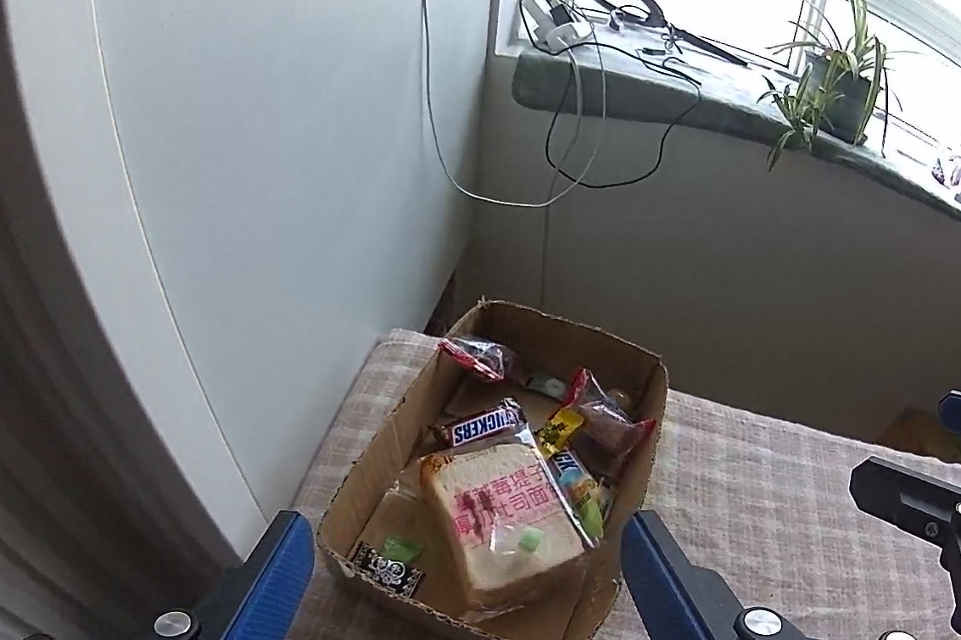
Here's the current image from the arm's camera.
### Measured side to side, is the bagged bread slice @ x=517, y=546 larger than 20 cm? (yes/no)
No

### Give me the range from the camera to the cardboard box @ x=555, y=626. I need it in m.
0.307 m from the camera.

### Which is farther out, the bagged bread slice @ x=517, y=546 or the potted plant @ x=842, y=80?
The potted plant is the farther one.

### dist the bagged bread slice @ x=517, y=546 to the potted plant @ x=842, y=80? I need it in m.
Just about 0.763 m.

